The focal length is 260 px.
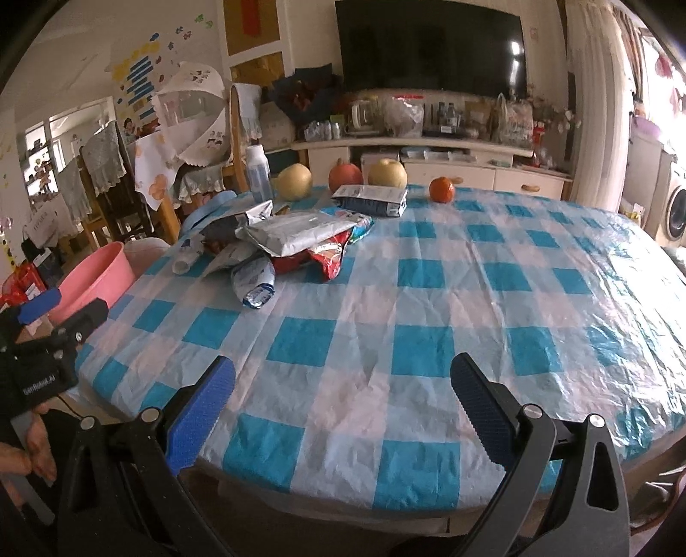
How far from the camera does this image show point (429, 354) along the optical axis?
21.0cm

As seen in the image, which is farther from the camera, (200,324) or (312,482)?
(200,324)

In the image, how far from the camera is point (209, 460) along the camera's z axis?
144 millimetres

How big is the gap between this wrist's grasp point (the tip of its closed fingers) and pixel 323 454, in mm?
84

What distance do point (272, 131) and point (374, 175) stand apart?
133.1 centimetres

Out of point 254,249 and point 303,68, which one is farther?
point 303,68

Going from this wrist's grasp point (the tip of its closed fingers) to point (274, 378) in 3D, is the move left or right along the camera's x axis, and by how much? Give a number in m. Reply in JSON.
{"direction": "left", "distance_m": 0.060}

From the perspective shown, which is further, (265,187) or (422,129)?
(422,129)

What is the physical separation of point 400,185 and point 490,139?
130.6 centimetres

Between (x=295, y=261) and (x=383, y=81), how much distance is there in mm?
1575

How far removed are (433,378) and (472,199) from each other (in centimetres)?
42.2

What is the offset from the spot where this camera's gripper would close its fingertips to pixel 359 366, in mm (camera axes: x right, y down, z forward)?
(11, 31, 80)

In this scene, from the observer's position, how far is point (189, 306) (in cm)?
28.9

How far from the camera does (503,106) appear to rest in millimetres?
1053

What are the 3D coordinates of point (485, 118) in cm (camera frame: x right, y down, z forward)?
(86.3, -102.0, 121.8)

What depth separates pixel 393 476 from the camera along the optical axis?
134 millimetres

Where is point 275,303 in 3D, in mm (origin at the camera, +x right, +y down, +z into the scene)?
(-76, 22, 283)

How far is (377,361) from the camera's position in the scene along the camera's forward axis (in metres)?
0.211

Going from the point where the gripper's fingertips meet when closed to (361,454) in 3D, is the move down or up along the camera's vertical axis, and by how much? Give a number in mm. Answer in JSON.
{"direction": "down", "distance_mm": 78}

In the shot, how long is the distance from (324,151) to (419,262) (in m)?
1.303

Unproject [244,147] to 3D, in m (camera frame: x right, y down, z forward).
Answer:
(-0.615, -0.833, 1.378)

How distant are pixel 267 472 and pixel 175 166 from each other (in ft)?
5.056

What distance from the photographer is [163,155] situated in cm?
104.6

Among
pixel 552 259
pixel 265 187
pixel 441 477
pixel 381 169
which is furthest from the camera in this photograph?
pixel 265 187

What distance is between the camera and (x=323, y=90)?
119.1 cm

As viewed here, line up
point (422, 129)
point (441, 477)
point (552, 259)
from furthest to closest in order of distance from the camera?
point (422, 129), point (552, 259), point (441, 477)

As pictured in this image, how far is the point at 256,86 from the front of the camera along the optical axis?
1262 millimetres
